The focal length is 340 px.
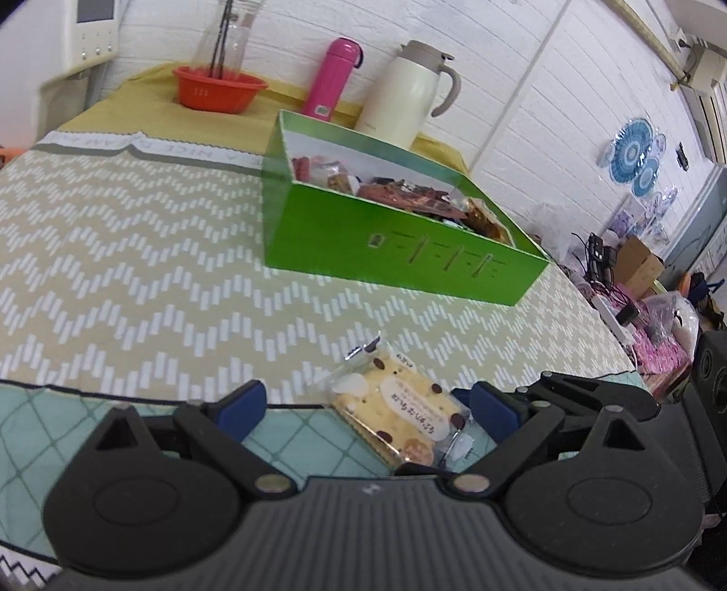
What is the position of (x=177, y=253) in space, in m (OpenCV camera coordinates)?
(-0.138, -0.034, 0.206)

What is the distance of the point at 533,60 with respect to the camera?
67.5 cm

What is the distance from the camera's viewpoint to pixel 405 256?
268 mm

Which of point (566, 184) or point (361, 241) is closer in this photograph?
point (361, 241)

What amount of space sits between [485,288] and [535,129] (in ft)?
2.642

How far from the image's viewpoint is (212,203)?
266mm

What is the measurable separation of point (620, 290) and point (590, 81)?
0.902 m

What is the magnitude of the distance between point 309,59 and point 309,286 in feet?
2.002

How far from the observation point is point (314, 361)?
196mm

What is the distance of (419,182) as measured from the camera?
456 millimetres

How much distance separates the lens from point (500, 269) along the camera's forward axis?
0.314m

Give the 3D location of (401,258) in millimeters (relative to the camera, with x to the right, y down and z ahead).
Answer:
(21, -34, 268)

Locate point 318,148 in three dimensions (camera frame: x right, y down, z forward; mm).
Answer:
(-69, -188, 382)

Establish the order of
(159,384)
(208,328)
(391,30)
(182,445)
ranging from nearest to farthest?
(182,445), (159,384), (208,328), (391,30)

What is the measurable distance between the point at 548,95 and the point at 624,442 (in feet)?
3.412

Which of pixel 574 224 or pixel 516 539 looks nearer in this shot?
pixel 516 539

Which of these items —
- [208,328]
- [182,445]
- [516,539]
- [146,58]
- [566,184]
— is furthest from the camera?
[566,184]

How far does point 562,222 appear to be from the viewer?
1041mm

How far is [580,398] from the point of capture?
172 mm

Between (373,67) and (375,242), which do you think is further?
(373,67)

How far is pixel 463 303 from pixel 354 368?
0.173m

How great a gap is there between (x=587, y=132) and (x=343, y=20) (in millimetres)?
869

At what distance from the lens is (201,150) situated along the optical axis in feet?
1.104
